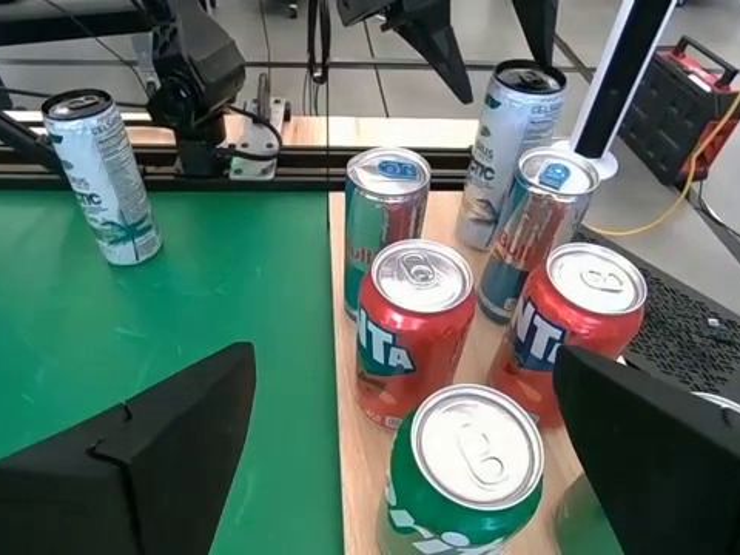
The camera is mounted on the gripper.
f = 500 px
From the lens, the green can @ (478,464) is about 19.7 centimeters away.
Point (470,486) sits 19.1 centimeters from the camera.
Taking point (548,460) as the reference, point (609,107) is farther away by 170.9 centimeters.
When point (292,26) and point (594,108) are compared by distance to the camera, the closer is point (594,108).
